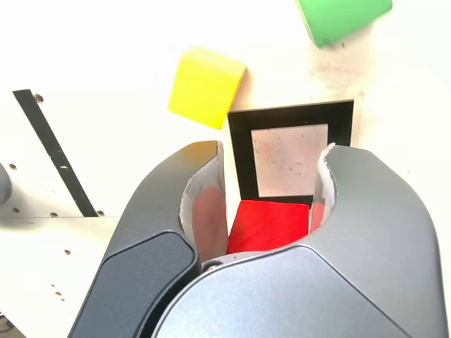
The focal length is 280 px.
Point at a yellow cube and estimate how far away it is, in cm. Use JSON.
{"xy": [208, 77], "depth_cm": 17.3}
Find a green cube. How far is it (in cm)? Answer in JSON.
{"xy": [331, 20], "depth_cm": 14.6}
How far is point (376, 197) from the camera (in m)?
0.07
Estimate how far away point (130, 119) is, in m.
0.24
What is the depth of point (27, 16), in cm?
20.8
